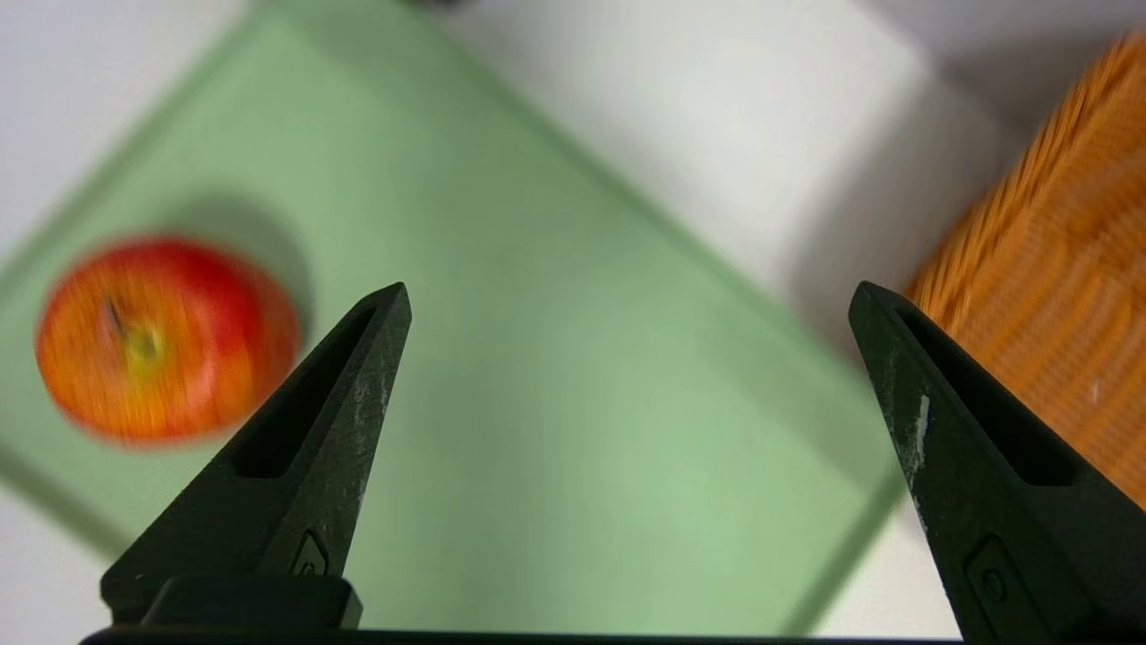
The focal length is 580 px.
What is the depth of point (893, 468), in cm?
28.9
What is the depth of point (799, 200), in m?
0.302
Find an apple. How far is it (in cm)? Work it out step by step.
Pixel: (168, 325)
Edges: (143, 238), (189, 437)
Size in the image = √((189 - 143)² + (437 - 238)²) = 204 px
Physical size ≈ 7.1 cm
Distance = focal length × physical size / size in the image = 580 × 7.1 / 204 = 20.2 cm
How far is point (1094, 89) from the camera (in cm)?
22.0
